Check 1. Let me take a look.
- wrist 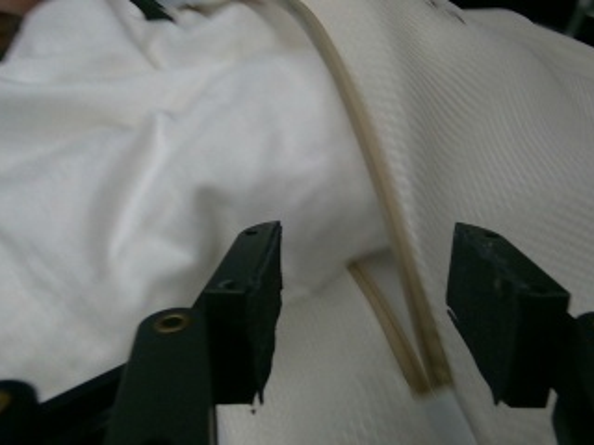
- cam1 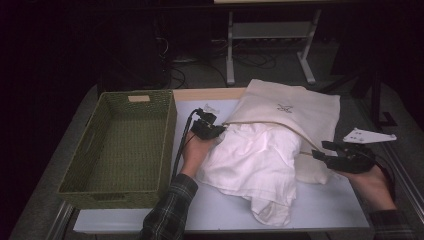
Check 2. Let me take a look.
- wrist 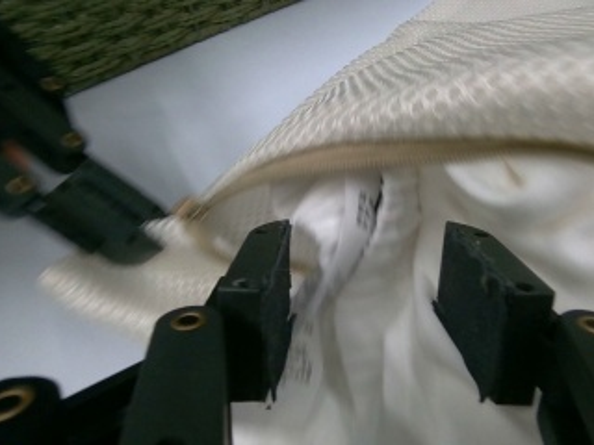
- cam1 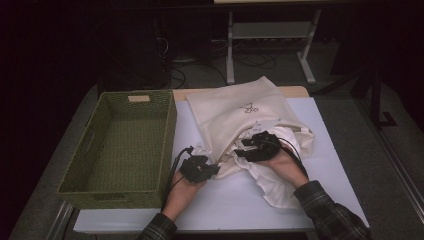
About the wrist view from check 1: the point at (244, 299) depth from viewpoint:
0.073 m
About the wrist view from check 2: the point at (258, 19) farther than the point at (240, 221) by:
0.139 m
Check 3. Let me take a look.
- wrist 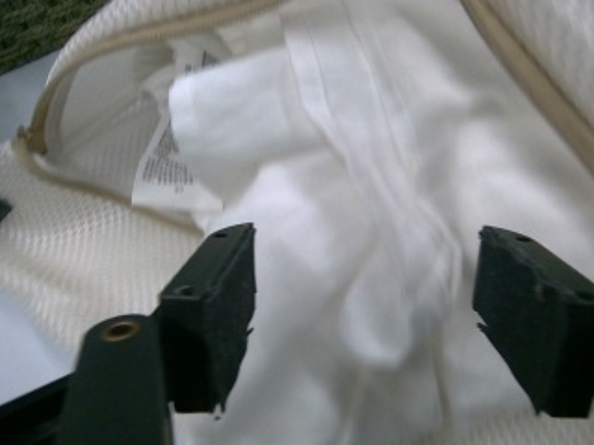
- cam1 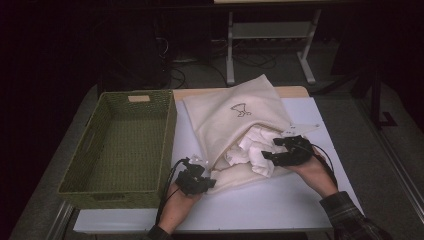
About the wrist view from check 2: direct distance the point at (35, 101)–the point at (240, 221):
0.083 m
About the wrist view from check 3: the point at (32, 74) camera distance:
0.297 m
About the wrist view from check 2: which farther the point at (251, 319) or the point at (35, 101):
The point at (35, 101)
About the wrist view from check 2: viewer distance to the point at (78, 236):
0.137 m
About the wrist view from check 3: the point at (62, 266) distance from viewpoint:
0.211 m
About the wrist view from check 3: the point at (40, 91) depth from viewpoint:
0.287 m
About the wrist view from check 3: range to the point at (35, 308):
0.196 m
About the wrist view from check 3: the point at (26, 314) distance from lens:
0.197 m
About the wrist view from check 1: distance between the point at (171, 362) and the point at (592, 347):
0.065 m
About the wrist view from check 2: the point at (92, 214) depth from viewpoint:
0.144 m
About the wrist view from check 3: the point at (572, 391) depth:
0.066 m
